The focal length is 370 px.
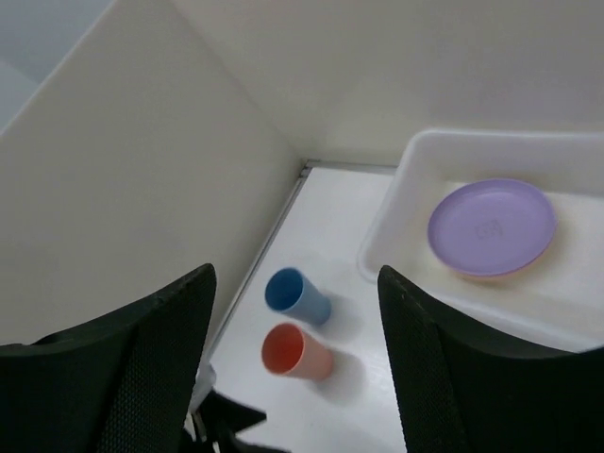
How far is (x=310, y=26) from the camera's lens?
0.59 m

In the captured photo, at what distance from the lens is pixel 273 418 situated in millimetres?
683

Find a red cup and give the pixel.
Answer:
(294, 351)

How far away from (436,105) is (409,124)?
3.20 inches

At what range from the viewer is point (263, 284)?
2.788 ft

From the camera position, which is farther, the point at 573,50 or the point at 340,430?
the point at 340,430

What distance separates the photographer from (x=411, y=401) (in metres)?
0.10

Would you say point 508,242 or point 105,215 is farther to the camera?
point 105,215

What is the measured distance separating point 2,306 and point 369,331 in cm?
60.7

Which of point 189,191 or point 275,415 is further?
point 189,191

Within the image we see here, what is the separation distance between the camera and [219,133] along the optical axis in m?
0.82

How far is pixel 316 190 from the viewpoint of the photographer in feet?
2.99

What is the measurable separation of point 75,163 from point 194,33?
342mm

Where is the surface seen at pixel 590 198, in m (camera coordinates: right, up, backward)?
(0.450, 0.040, -0.589)

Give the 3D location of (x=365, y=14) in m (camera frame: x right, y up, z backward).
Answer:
(0.079, 0.298, -0.523)

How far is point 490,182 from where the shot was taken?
0.66 m

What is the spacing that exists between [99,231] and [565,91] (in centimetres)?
77.6

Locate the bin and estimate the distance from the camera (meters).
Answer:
(396, 217), 0.649 meters

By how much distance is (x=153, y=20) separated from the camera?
0.67 metres

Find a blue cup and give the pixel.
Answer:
(294, 295)
